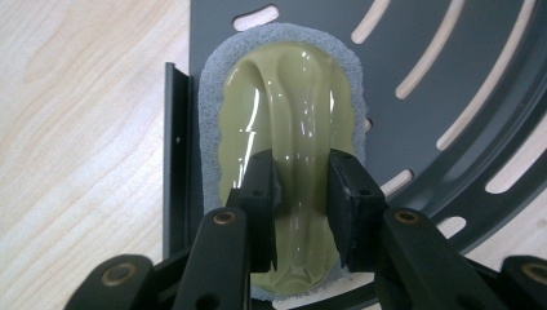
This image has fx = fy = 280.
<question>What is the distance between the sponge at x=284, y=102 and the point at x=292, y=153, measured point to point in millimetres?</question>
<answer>Roughly 18 millimeters.</answer>
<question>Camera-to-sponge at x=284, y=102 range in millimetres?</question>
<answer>It's roughly 96 millimeters from the lens.</answer>
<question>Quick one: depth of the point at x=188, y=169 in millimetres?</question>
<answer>Roughly 157 millimeters from the viewpoint.</answer>
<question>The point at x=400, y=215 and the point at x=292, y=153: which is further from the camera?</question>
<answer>Farther: the point at x=292, y=153</answer>
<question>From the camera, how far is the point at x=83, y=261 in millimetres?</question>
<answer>It's roughly 162 millimeters from the lens.</answer>
